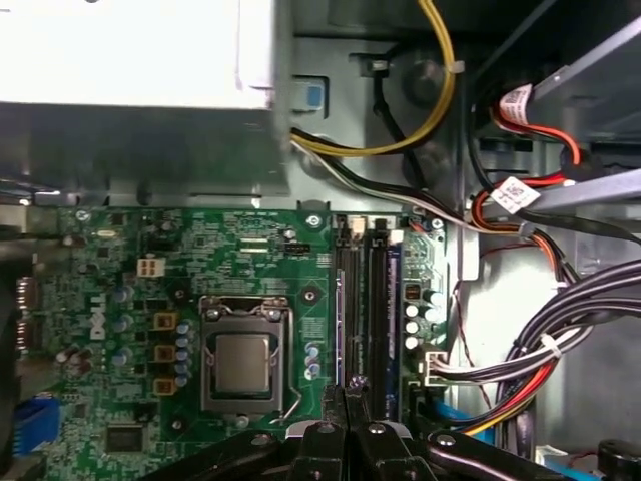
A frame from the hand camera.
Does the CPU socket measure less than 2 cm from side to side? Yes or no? no
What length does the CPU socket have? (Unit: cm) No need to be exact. 7 cm
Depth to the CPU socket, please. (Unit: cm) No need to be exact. 22 cm
